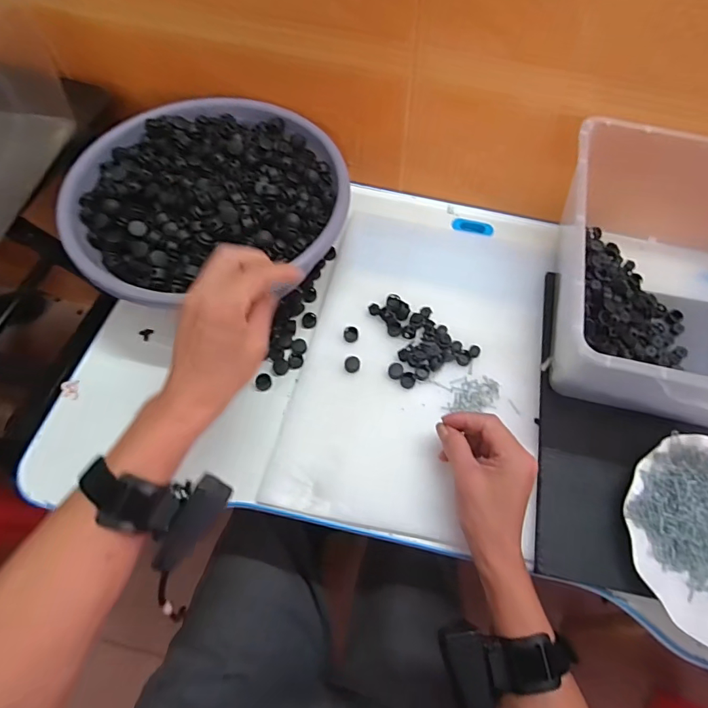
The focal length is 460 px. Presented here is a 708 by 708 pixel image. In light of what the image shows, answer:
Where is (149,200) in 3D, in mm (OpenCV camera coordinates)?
(-212, -164, 503)

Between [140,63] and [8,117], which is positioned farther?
[140,63]

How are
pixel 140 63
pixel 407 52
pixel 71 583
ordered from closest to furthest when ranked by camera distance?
pixel 71 583 → pixel 407 52 → pixel 140 63

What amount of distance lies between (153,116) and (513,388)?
510 millimetres

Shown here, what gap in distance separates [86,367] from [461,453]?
41.5cm

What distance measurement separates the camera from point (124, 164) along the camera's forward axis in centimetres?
52.0

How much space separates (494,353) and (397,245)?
0.654 feet

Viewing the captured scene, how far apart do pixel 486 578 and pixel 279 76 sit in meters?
0.651

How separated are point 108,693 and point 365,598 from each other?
0.721 m

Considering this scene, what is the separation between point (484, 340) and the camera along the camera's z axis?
531mm

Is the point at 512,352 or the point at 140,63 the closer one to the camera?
the point at 512,352

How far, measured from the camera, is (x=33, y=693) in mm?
321

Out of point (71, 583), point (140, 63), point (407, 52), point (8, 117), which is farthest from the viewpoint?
point (140, 63)

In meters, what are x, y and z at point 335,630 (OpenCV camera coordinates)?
(-0.017, 0.325, 0.573)

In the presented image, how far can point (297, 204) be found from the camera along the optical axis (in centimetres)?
48.3

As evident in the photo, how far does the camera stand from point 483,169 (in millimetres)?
576

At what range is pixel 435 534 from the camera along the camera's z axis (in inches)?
17.44

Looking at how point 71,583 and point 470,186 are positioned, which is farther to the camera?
point 470,186

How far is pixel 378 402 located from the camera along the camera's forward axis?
501 millimetres

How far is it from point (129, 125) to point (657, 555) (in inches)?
27.73

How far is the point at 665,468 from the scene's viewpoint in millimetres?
427

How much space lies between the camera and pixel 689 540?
403mm

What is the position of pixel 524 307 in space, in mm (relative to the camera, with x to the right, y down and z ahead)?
(217, -59, 555)
